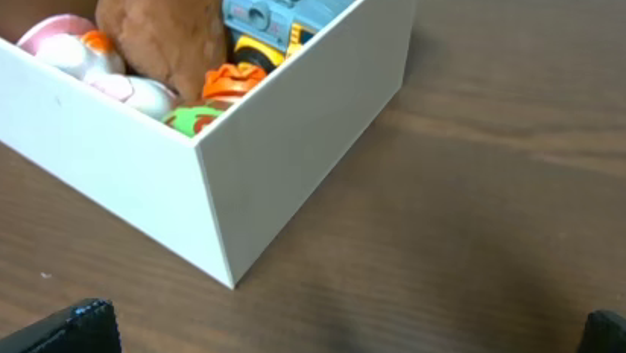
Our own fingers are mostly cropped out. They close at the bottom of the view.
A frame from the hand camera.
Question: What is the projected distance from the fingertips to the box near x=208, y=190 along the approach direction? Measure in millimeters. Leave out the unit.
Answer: 90

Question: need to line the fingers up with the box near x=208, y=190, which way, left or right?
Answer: left

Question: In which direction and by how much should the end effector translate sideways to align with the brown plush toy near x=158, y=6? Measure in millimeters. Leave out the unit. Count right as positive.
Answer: -105

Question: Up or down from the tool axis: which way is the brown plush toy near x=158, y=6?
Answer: up

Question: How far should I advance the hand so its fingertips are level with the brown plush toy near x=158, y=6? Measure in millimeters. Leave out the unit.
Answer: 211

